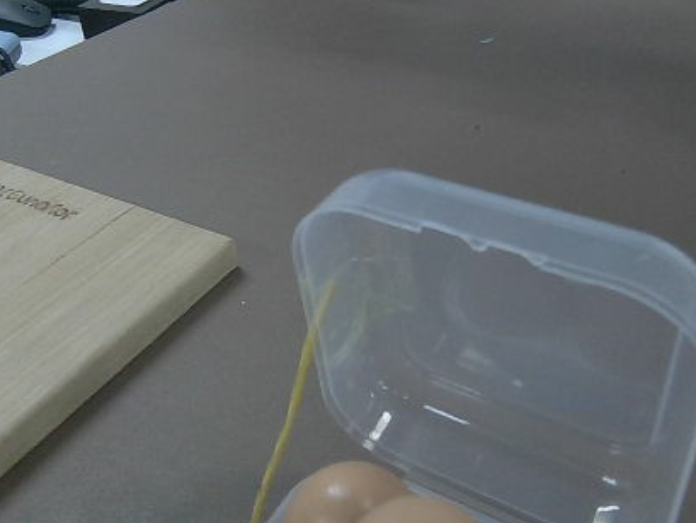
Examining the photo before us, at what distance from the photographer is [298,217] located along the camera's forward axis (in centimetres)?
42.4

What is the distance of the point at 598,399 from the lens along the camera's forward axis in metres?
0.19

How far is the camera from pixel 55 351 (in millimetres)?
323

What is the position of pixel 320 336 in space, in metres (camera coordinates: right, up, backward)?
(-0.007, -0.021, -0.220)

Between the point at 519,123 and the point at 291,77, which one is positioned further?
the point at 291,77

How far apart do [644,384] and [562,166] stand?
0.29 m

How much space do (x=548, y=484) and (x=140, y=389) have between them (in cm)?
17.6

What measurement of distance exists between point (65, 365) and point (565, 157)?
29.9 cm

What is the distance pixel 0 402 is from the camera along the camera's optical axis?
30.1cm

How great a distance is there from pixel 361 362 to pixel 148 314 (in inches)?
5.68

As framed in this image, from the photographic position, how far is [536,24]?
2.080 ft

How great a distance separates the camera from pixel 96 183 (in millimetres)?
462

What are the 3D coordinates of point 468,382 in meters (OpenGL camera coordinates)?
(0.033, -0.033, -0.218)

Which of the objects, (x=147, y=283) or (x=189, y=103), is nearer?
(x=147, y=283)

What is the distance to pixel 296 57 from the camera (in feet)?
1.97

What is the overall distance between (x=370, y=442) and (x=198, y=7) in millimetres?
551

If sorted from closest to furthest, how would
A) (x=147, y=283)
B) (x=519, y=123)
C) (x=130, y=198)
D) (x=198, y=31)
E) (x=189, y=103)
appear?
(x=147, y=283), (x=130, y=198), (x=519, y=123), (x=189, y=103), (x=198, y=31)

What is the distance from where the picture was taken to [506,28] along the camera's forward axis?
2.067 feet

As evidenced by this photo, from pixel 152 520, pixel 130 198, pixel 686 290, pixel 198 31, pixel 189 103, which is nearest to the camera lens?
pixel 686 290

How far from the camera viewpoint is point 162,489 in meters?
0.29

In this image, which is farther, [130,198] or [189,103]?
[189,103]

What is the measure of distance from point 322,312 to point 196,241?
0.18m

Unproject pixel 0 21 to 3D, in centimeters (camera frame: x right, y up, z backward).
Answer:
(-40.7, 28.2, -92.8)
